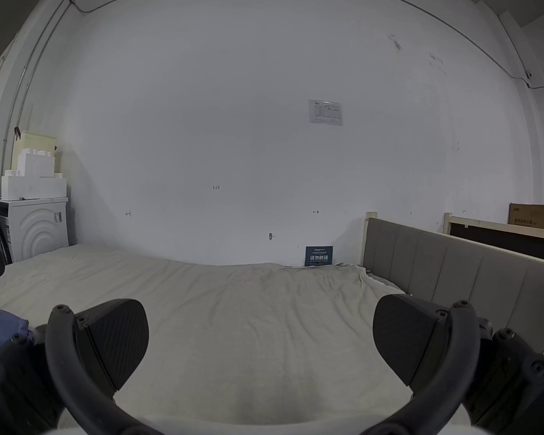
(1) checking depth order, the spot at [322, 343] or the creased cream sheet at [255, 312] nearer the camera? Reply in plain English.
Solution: the spot at [322, 343]
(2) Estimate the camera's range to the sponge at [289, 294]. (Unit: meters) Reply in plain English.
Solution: The camera can't see the sponge from here.
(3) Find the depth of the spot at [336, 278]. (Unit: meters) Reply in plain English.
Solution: 1.000 meters from the camera.
